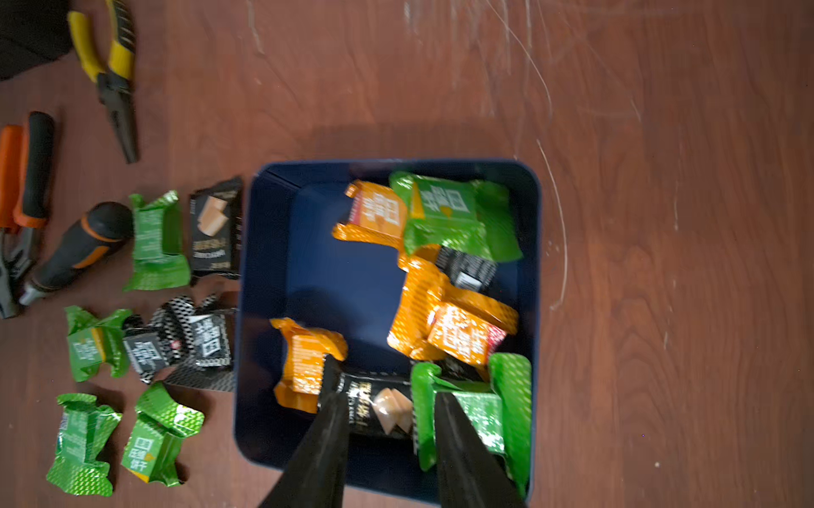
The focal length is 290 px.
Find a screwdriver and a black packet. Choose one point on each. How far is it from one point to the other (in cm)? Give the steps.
Screwdriver: at (97, 235), depth ≈ 25.0 cm
Black packet: at (216, 203), depth ≈ 24.9 cm
Gap in the image plane ≈ 10.9 cm
Depth gap = 25.0 − 24.9 = 0.1 cm
Straight-line distance = √(gap in the image plane² + depth gap²) = √(10.9² + 0.1²) = 10.9 cm
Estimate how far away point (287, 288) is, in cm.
24.3
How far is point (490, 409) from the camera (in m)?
0.172
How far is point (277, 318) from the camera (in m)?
0.234
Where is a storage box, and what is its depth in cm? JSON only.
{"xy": [329, 282], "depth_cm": 23.6}
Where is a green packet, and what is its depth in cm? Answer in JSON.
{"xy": [168, 422], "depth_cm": 24.4}
